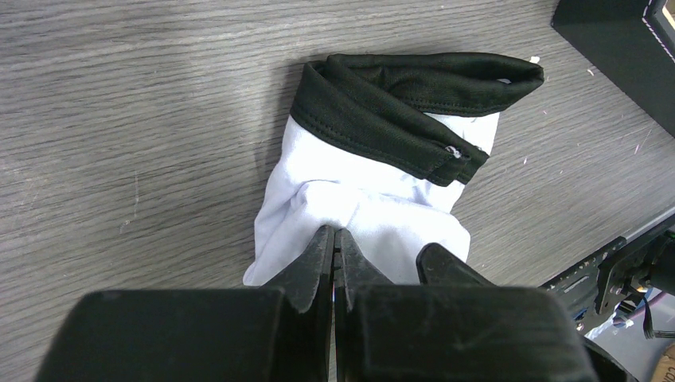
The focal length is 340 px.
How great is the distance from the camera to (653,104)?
10.46 inches

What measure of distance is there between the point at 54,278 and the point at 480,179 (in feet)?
0.698

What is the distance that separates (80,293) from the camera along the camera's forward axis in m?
0.125

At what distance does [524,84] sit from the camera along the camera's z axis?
5.79 inches

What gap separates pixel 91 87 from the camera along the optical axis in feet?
0.350

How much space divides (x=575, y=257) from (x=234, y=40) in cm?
34.1

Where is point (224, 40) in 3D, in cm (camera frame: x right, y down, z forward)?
(-4.0, -5.4, 12.1)

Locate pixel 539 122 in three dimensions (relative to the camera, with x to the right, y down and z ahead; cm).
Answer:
(13.2, -4.6, 22.3)

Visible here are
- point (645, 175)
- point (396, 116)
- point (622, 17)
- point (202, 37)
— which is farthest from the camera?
point (645, 175)

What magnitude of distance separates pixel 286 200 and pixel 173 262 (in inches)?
2.03

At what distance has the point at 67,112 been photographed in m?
0.106

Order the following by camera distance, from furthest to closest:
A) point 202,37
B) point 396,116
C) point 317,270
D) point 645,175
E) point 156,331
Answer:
1. point 645,175
2. point 396,116
3. point 202,37
4. point 317,270
5. point 156,331

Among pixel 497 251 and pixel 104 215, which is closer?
pixel 104 215

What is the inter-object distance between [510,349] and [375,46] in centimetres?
14.2

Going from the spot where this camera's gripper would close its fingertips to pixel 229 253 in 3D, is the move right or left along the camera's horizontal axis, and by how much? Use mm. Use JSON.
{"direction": "left", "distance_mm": 44}

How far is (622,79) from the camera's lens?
238 mm

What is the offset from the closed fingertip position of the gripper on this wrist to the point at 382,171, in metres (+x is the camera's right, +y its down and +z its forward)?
(0.022, -0.027, 0.001)

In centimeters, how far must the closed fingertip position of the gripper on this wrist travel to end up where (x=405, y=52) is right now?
8.9

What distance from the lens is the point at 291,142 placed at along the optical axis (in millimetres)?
134

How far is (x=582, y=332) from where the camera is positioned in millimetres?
370

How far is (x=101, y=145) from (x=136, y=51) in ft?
0.108

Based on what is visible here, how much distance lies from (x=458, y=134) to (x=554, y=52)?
0.356ft

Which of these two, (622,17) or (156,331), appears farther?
(622,17)

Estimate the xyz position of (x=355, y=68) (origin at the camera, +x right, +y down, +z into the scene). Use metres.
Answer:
(0.007, -0.050, 0.138)

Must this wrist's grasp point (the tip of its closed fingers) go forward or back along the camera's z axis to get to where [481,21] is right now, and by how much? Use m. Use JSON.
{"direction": "forward", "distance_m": 0.023}

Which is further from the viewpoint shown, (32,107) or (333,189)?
(333,189)

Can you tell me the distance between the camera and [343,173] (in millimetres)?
144
